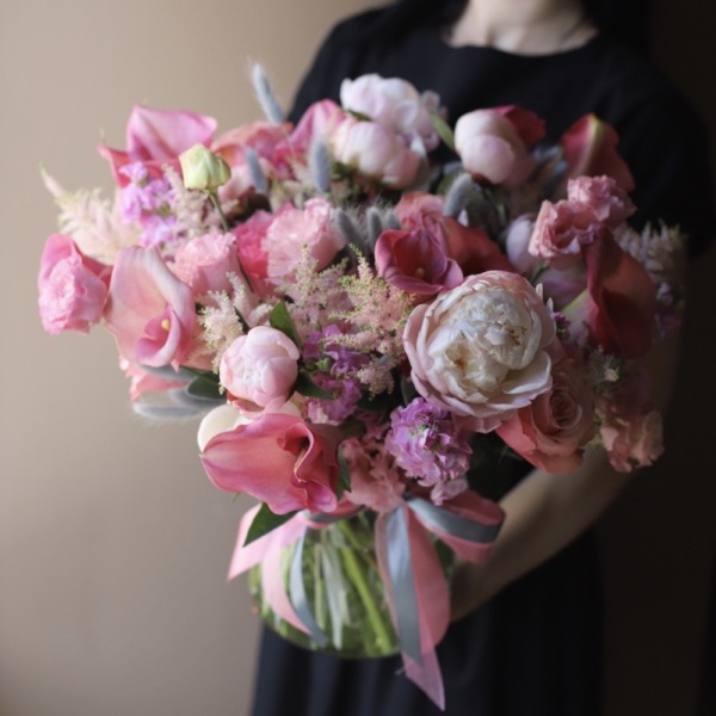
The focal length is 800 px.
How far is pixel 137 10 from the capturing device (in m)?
0.99

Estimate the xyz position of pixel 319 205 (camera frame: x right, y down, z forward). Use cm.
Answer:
(-3, -10, 55)

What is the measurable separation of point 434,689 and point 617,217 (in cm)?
43

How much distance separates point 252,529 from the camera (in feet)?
1.73

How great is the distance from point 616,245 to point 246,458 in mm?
294

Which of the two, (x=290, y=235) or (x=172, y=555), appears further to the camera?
(x=172, y=555)

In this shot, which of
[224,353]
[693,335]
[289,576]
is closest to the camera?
[224,353]

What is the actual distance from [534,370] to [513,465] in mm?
376

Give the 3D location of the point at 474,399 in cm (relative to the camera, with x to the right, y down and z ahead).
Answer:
(6, 2, 45)

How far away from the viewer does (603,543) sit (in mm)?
1165

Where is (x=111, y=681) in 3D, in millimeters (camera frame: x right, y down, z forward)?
(-337, 443, 1096)

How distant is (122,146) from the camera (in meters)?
1.02

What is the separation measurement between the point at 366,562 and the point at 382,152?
0.36 m

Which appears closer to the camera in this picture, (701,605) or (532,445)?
(532,445)

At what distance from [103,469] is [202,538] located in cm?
17

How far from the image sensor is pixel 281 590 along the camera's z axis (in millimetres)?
728

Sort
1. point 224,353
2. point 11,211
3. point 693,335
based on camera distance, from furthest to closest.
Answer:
1. point 693,335
2. point 11,211
3. point 224,353

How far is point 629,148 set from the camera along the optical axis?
866 mm

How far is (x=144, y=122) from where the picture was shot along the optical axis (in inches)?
25.4

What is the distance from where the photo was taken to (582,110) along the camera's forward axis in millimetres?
917

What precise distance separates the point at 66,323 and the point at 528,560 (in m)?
0.50

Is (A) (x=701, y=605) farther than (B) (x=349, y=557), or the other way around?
(A) (x=701, y=605)

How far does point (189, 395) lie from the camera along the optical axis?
0.60 m
